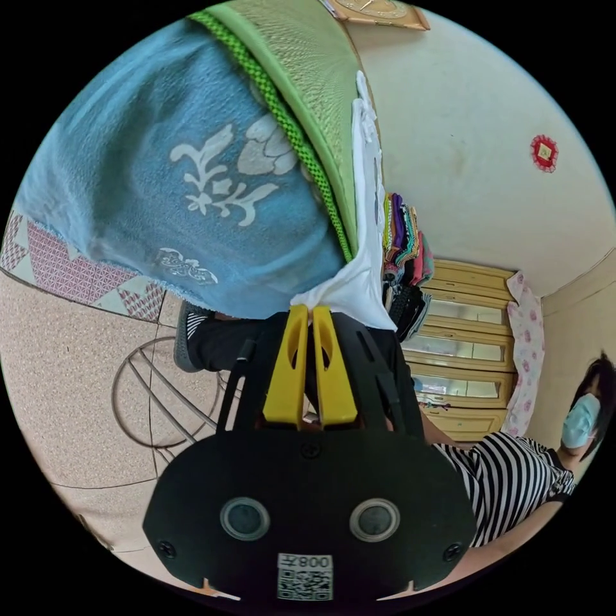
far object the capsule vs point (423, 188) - not in frame
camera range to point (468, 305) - 4.7 ft
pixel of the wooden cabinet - (468, 321)
